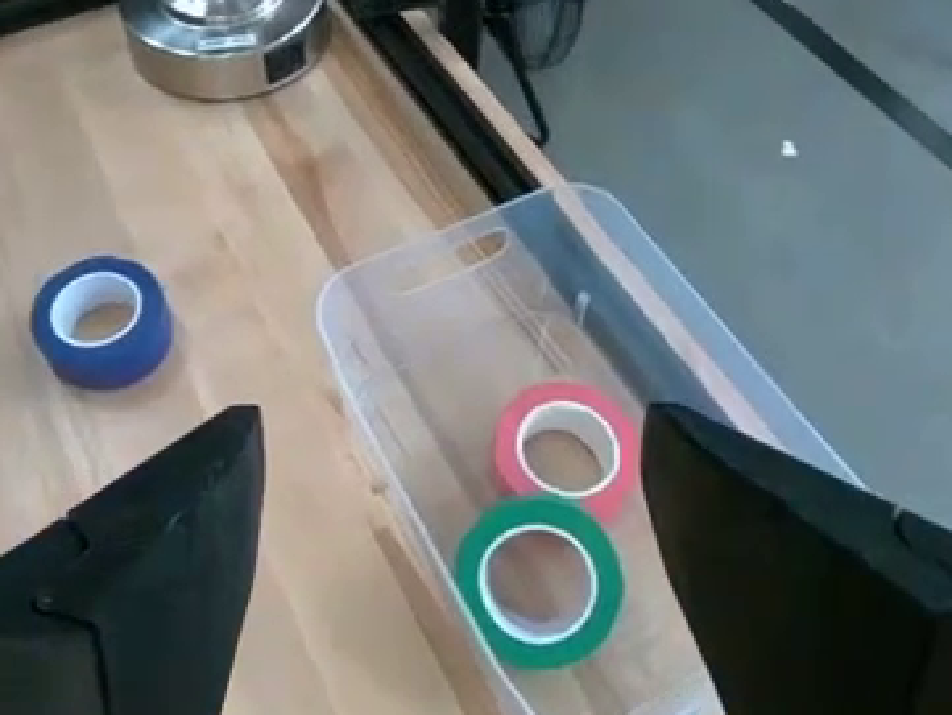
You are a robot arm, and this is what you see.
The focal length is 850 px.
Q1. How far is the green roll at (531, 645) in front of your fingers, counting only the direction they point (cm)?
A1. Something like 14.5 centimetres.

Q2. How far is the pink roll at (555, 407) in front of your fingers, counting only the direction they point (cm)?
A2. Something like 22.8 centimetres.

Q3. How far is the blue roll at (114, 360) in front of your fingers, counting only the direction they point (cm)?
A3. Something like 25.7 centimetres.

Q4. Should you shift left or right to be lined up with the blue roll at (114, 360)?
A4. From what I can see, left.

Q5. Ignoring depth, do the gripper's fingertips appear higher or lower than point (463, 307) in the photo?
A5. In the photo, the gripper's fingertips appear lower than point (463, 307).

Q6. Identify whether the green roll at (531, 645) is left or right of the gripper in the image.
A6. Right, I think.

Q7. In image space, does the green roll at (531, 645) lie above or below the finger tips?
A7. The green roll at (531, 645) appears below the finger tips in the photo.

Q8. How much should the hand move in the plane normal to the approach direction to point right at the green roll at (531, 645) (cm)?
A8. You'd move 4.1 centimetres to the right and 17.0 centimetres down.

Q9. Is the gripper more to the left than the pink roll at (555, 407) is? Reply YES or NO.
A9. YES.

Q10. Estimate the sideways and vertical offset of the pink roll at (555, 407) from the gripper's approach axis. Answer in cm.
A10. Aligning the claw with the pink roll at (555, 407) in gripper coordinates takes 6.1 centimetres to the right and 11.9 centimetres down.

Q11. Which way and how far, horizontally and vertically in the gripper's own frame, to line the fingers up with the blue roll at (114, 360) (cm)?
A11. The in-plane displacement from the gripper axis to the blue roll at (114, 360) amounts to 13.5 centimetres to the left and 11.0 centimetres down.

